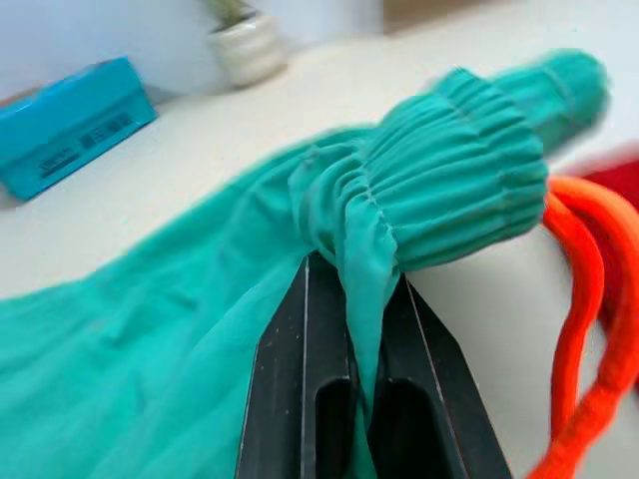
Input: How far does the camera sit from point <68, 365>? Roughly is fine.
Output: 19 cm
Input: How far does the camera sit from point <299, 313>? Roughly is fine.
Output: 6 cm
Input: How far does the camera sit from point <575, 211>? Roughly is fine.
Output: 7 cm
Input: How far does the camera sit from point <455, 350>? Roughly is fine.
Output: 6 cm
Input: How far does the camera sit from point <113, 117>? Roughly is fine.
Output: 59 cm
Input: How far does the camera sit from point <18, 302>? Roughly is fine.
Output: 26 cm
